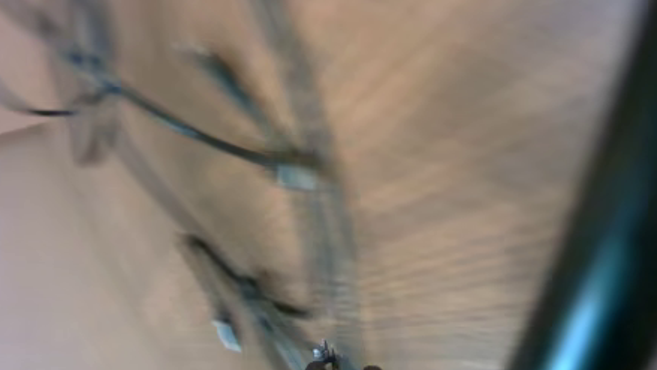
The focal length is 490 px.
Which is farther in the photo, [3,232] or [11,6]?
[3,232]

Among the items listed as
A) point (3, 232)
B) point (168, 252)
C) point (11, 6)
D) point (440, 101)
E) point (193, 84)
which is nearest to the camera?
point (440, 101)

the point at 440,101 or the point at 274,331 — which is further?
the point at 274,331

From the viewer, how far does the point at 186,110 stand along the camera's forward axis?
0.891 ft

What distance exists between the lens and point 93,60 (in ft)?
1.293

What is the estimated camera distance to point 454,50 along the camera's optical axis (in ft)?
0.371

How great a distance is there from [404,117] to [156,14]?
172 millimetres

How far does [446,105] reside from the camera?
12.1cm

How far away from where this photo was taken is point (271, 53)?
17.8 cm

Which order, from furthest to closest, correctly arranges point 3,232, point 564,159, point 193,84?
point 3,232 → point 193,84 → point 564,159

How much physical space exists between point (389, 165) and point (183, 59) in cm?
14.4

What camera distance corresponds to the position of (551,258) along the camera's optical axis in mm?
112

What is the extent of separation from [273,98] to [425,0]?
0.288 ft

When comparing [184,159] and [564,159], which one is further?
[184,159]

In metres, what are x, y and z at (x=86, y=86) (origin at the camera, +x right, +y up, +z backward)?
(-0.218, 0.089, -0.456)

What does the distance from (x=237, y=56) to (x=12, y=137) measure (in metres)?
0.949

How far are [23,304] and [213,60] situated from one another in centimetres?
86.5

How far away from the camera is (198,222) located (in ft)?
1.113

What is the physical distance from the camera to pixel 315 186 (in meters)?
0.191

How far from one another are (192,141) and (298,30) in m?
0.143

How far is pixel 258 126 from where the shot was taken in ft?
0.684

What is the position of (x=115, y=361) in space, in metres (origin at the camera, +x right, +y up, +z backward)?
(-0.391, -0.326, -0.900)

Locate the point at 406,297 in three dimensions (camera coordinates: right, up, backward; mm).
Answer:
(27, -40, -168)
